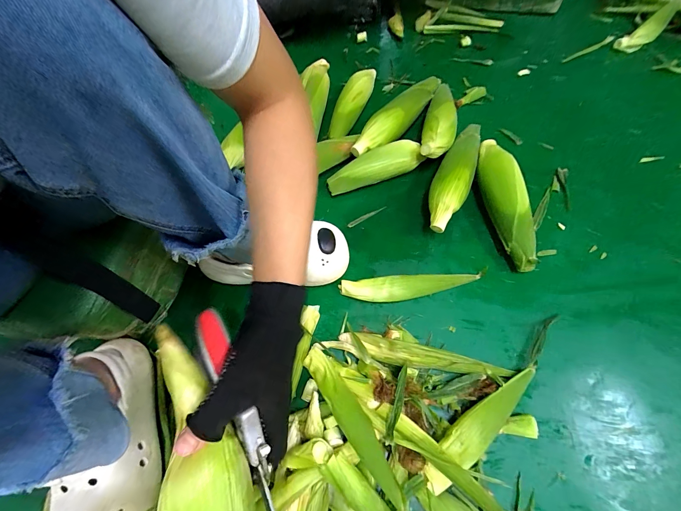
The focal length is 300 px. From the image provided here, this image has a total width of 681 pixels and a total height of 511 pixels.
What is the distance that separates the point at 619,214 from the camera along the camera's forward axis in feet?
1.901

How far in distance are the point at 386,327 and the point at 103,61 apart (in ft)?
1.474

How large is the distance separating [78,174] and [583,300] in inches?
26.02

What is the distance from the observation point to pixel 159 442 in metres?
0.412

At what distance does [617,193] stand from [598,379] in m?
0.391

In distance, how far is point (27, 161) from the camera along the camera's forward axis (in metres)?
0.167

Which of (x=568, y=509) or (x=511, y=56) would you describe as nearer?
(x=568, y=509)

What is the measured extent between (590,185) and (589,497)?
0.544 metres

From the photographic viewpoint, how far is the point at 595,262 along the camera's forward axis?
1.740ft

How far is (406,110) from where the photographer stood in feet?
1.994

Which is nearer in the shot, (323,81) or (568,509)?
(568,509)

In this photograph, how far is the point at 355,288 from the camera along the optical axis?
0.497m

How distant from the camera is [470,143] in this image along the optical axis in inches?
23.39

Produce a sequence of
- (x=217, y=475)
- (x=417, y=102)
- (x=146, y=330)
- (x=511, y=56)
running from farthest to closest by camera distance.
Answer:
(x=511, y=56) → (x=417, y=102) → (x=146, y=330) → (x=217, y=475)

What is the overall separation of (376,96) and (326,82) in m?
0.158

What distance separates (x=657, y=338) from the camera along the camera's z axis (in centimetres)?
46.5

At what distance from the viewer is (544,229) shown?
56.2cm

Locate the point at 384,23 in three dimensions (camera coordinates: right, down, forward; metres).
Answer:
(0.116, -0.617, 0.788)

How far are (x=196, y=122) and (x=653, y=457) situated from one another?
68.4 centimetres

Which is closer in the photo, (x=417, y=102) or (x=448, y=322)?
(x=448, y=322)

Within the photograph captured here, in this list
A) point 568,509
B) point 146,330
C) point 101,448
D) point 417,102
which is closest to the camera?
point 101,448

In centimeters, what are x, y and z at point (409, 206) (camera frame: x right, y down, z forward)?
(14.1, -9.9, 60.2)

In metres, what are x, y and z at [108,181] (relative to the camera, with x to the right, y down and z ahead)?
(-0.156, -0.050, 0.199)
